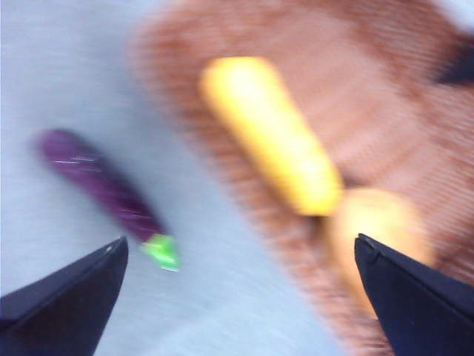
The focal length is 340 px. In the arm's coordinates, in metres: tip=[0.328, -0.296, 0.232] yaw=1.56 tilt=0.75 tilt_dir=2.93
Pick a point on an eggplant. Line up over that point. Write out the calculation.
Eggplant: at (100, 186)
Going straight down, the gripper lands at: (204, 284)
Offset right in the image ≈ -0.100 m
Offset up in the image ≈ 0.082 m
Image right, in the arm's axes = (cos(yaw), sin(yaw)) = (cos(1.56), sin(1.56)) = (0.011, 1.000)
Image up, in the arm's axes = (-sin(yaw), cos(yaw)) = (-1.000, 0.011)
Move = offset right × image right + offset up × image up = -0.100 × (0.011, 1.000) + 0.082 × (-1.000, 0.011) = (-0.083, -0.099) m
Goal = tip + move = (0.328, -0.296) + (-0.083, -0.099) = (0.245, -0.395) m
Distance to move = √((-0.083)² + (-0.099)²) = 0.129 m
Lined up already (within 0.02 m)? 0.129 ≥ 0.02, so no
